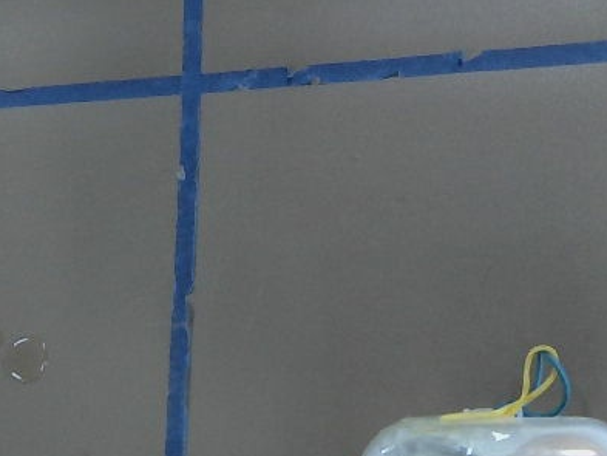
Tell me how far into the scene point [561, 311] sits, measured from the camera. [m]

0.298m

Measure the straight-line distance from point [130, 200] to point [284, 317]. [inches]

3.8in

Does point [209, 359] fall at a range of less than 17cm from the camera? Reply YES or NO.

NO

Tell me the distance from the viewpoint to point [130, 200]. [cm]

34.7cm

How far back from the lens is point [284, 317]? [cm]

32.2cm

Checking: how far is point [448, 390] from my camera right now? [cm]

30.2cm

